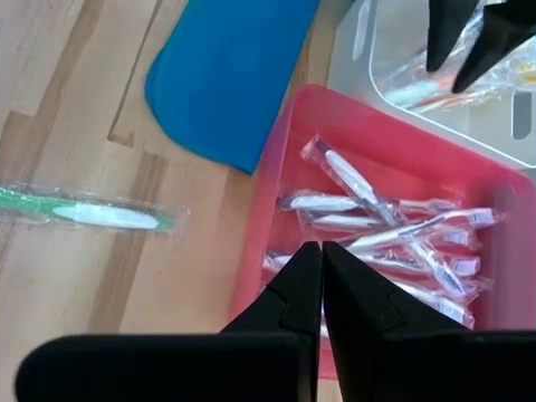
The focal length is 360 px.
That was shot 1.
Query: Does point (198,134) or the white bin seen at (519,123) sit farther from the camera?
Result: the white bin seen at (519,123)
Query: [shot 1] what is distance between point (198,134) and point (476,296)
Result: 29 cm
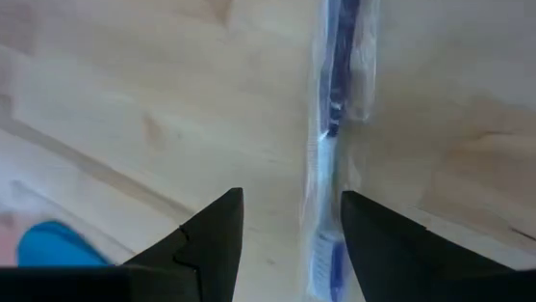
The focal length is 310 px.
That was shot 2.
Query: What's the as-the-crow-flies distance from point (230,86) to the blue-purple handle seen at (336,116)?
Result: 5 cm
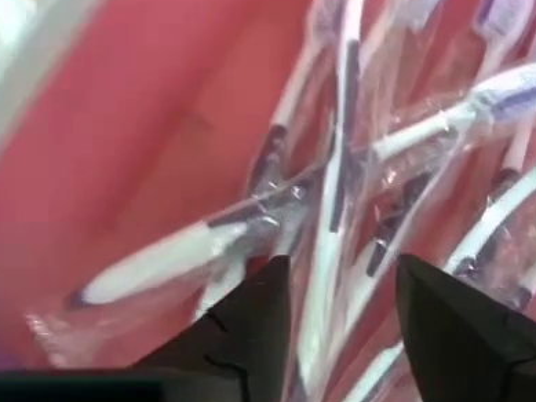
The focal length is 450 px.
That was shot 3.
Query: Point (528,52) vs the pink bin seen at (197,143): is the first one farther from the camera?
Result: no
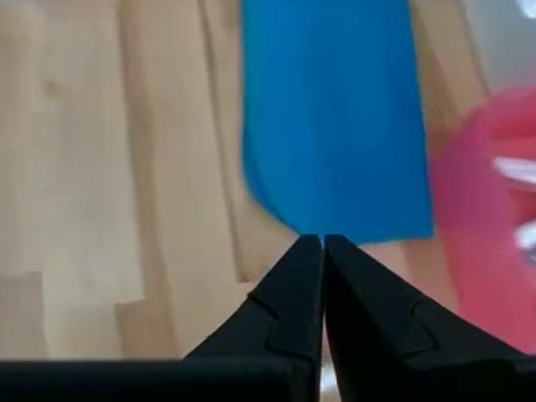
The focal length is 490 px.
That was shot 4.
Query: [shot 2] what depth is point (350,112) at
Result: 12 cm
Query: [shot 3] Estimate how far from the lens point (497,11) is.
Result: 15 cm
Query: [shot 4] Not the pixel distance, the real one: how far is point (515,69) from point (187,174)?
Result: 18 cm
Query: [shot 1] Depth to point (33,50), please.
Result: 25 cm
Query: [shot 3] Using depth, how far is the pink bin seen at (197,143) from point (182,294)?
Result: 6 cm
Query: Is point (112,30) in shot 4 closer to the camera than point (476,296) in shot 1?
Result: yes
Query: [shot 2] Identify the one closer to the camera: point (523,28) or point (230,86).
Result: point (523,28)
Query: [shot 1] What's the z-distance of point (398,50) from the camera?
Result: 36 cm
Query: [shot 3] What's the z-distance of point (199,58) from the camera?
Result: 16 cm
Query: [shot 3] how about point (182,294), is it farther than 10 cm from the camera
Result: yes
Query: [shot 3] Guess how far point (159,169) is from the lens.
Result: 17 cm
